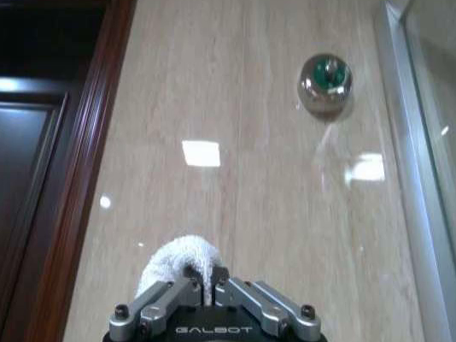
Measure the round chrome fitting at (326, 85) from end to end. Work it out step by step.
Real span ≈ 8.3 cm
Opposite edges: (299, 79), (350, 90)
Apparent span = √((350 − 299)² + (90 − 79)²) = 52 px
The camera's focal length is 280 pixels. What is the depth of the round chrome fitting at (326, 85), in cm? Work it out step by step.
Distance from the camera = focal length × real span ÷ apparent span = 280 × 8.3 ÷ 52 = 44.7 cm
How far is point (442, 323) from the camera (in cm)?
35.0
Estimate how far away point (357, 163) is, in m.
0.441
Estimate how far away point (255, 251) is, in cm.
41.6
